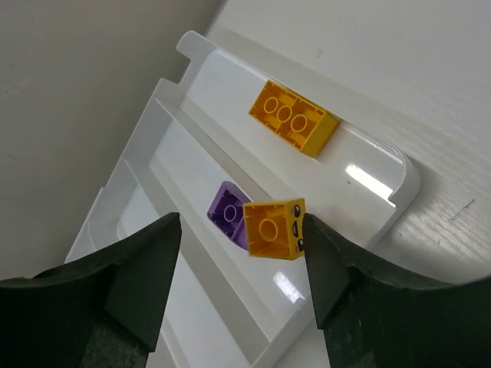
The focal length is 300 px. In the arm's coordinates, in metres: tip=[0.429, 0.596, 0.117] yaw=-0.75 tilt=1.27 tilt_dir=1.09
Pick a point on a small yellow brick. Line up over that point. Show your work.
Small yellow brick: pixel (272, 228)
Where the gripper would land: (271, 226)
Error right in the image ≈ -0.001 m
Error up in the image ≈ -0.001 m
Image right, in the arm's axes = (cos(yaw), sin(yaw)) = (cos(-0.75), sin(-0.75)) = (0.732, -0.682)
Image up, in the arm's axes = (-sin(yaw), cos(yaw)) = (0.682, 0.732)
Move = error right × image right + error up × image up = -0.001 × (0.732, -0.682) + (-0.001) × (0.682, 0.732) = (-0.001, 0.000) m
Target = tip + move = (0.429, 0.596) + (-0.001, 0.000) = (0.428, 0.596) m
Length of the move = √((-0.001)² + 0.000²) = 0.001 m
Lined up already (within 0.02 m)? 0.001 < 0.02, so yes
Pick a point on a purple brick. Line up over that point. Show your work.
Purple brick: pixel (227, 213)
Where the gripper would land: (271, 226)
Error right in the image ≈ -0.068 m
Error up in the image ≈ 0.022 m
Image right, in the arm's axes = (cos(yaw), sin(yaw)) = (cos(-0.75), sin(-0.75)) = (0.732, -0.682)
Image up, in the arm's axes = (-sin(yaw), cos(yaw)) = (0.682, 0.732)
Move = error right × image right + error up × image up = -0.068 × (0.732, -0.682) + 0.022 × (0.682, 0.732) = (-0.035, 0.062) m
Target = tip + move = (0.429, 0.596) + (-0.035, 0.062) = (0.394, 0.658) m
Length of the move = √((-0.035)² + 0.062²) = 0.071 m
Lined up already (within 0.02 m)? 0.071 ≥ 0.02, so no
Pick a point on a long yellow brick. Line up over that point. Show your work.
Long yellow brick: pixel (292, 117)
Where the gripper would land: (271, 226)
Error right in the image ≈ -0.003 m
Error up in the image ≈ 0.083 m
Image right, in the arm's axes = (cos(yaw), sin(yaw)) = (cos(-0.75), sin(-0.75)) = (0.732, -0.682)
Image up, in the arm's axes = (-sin(yaw), cos(yaw)) = (0.682, 0.732)
Move = error right × image right + error up × image up = -0.003 × (0.732, -0.682) + 0.083 × (0.682, 0.732) = (0.054, 0.063) m
Target = tip + move = (0.429, 0.596) + (0.054, 0.063) = (0.483, 0.659) m
Length of the move = √(0.054² + 0.063²) = 0.083 m
Lined up already (within 0.02 m)? 0.083 ≥ 0.02, so no
